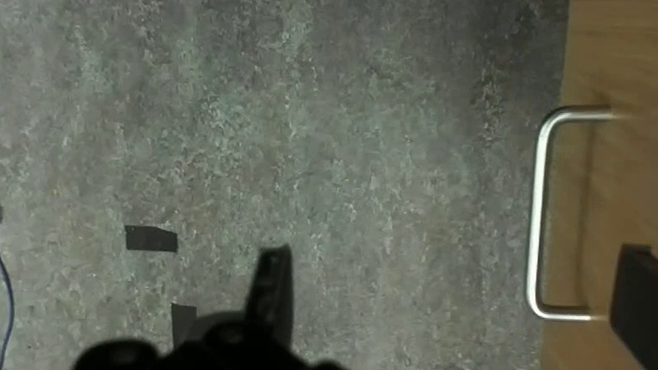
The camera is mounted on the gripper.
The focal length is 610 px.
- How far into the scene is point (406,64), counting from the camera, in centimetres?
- About 104.2 centimetres from the camera.
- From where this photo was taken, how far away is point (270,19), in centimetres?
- The depth is 104.4 centimetres.
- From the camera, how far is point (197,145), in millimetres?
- It's 1118 millimetres away.
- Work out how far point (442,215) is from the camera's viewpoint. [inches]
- The depth is 43.8 inches.
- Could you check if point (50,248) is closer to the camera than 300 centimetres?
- yes
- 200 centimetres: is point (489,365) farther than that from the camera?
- no
